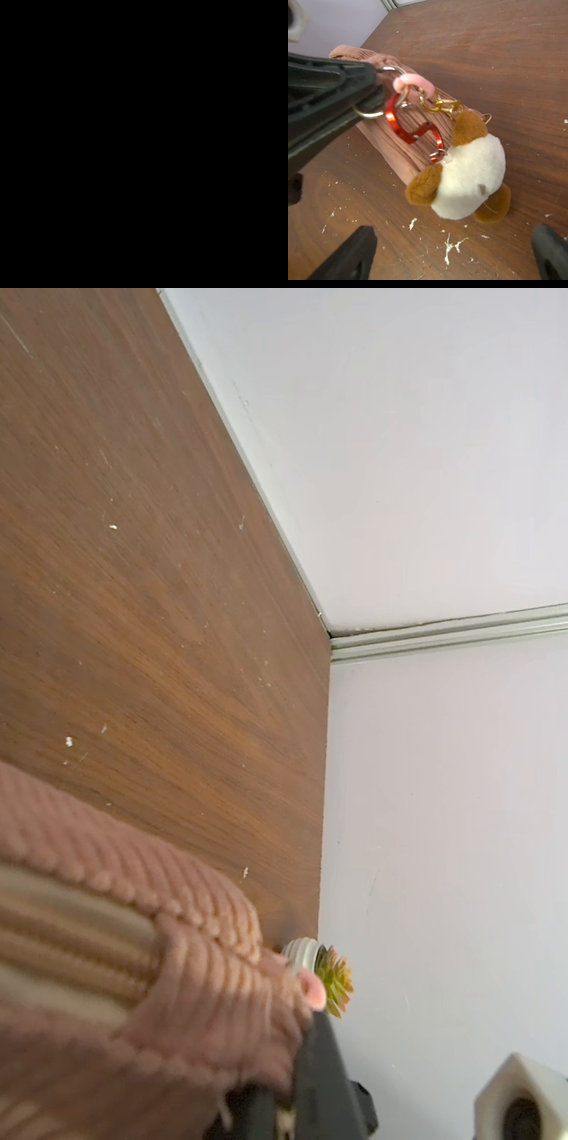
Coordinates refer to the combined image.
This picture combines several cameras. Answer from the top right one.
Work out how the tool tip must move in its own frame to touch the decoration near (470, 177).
0.015 m right, 0.000 m up, 0.038 m forward
